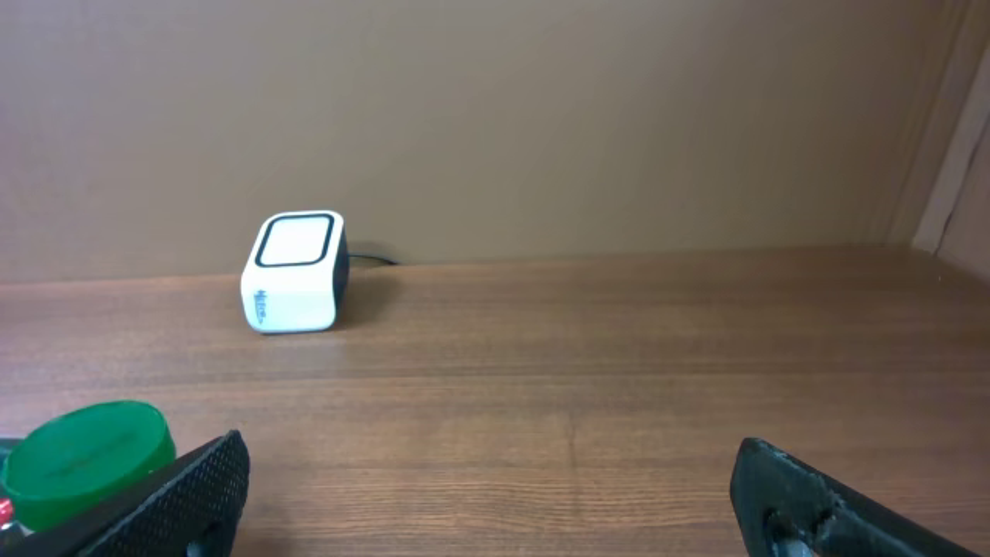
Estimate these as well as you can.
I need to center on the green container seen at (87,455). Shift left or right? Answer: Left.
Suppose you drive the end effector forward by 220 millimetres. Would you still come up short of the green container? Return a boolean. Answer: False
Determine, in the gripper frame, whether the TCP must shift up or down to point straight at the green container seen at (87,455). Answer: Down.
